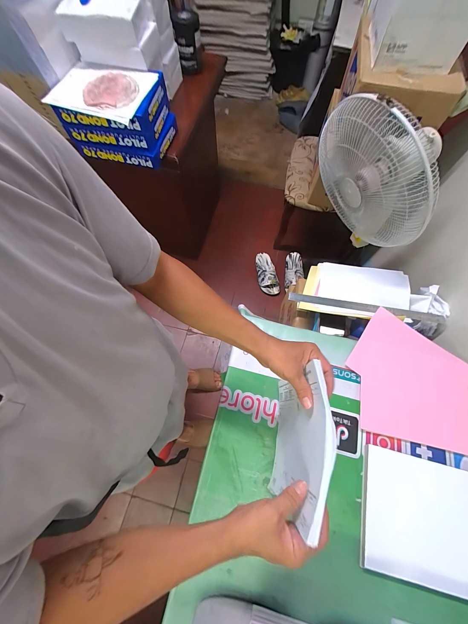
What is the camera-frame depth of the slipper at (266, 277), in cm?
153.1
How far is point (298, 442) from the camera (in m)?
0.426
